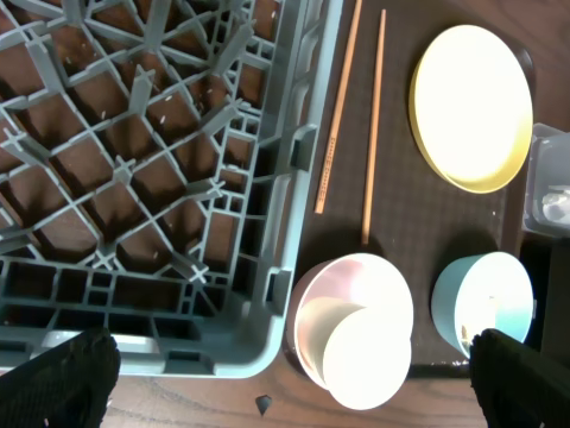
Q: Suppose the picture is rotated 360 degrees. Which side of the gripper would the chopstick at column 382, row 25 then be on, right or left?
[a] left
[b] right
A: b
Q: If you pull the grey dish rack at column 2, row 299 toward the centre of the photo, on which side of it are you, left or right?
[a] right
[b] left
A: a
